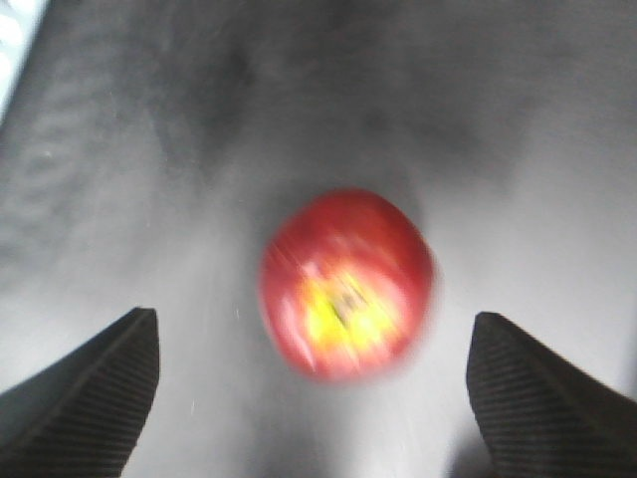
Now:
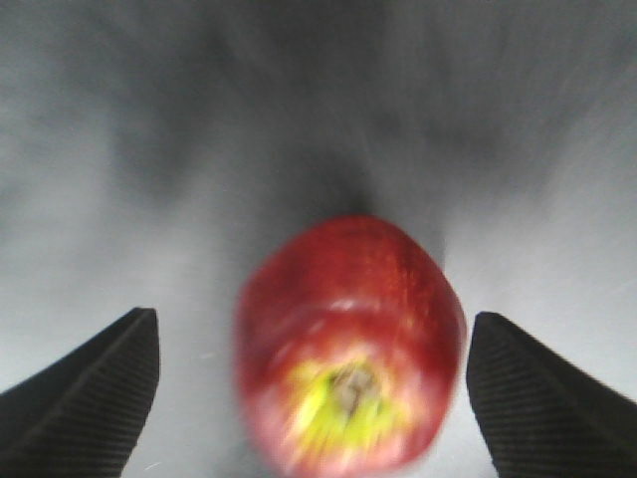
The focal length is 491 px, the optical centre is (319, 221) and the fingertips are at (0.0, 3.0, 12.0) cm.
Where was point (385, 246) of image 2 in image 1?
[367, 203]
